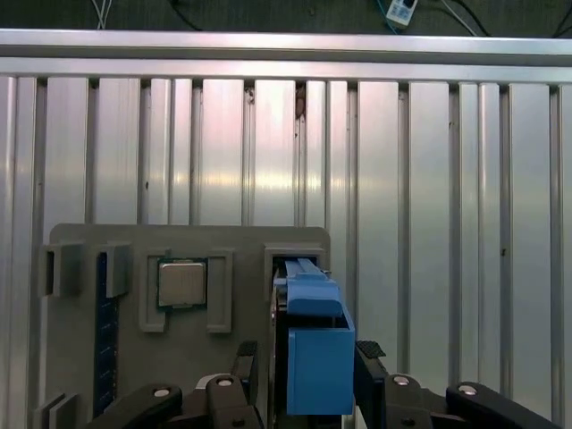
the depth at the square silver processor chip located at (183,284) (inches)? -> 9.8 inches
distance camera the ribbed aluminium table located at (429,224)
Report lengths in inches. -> 10.7 inches
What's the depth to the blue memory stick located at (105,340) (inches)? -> 9.5 inches
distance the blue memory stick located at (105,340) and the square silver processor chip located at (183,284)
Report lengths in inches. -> 2.5 inches
